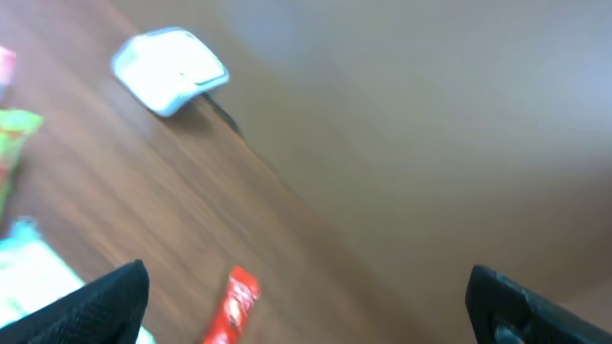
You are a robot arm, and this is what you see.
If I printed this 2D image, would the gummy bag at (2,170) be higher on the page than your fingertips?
Yes.
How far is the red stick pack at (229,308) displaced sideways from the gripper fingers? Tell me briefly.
0.077 m to the left.
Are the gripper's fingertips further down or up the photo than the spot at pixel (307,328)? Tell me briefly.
The gripper's fingertips are further up in the photo.
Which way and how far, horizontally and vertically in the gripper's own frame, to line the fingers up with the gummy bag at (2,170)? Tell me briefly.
Move 0.202 m to the left and 0.026 m down.
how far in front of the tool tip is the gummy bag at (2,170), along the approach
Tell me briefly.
Roughly 0.121 m.
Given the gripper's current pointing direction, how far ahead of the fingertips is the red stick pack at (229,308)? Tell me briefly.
About 0.159 m along the axis.
